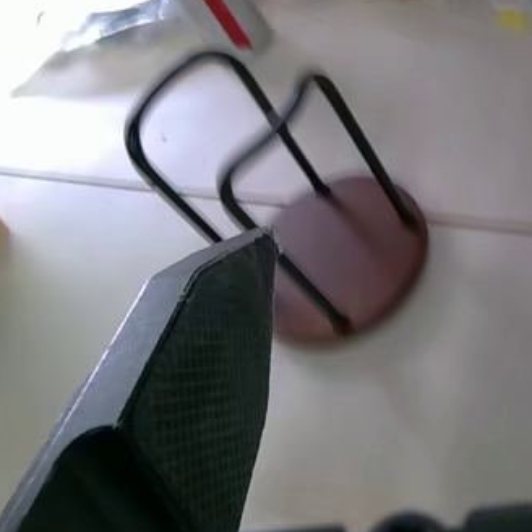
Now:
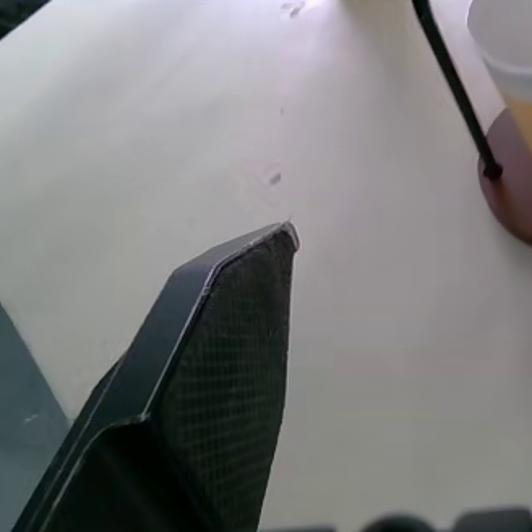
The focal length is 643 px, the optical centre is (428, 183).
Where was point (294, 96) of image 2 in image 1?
out of view
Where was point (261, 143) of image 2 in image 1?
out of view
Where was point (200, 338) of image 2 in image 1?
on the gripper
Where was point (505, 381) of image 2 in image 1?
out of view
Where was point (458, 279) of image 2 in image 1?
out of view
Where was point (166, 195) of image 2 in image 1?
out of view
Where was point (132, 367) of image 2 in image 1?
on the gripper
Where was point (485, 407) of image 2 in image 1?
out of view
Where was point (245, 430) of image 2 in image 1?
on the gripper
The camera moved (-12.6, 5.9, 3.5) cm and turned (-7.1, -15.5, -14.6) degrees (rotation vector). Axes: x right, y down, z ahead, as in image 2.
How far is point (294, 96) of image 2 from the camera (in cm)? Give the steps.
In image 1: out of view, so can't triangulate
Depth by eye: about 39.6 cm
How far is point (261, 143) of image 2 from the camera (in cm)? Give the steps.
In image 1: out of view, so can't triangulate
Depth by eye: about 37.9 cm
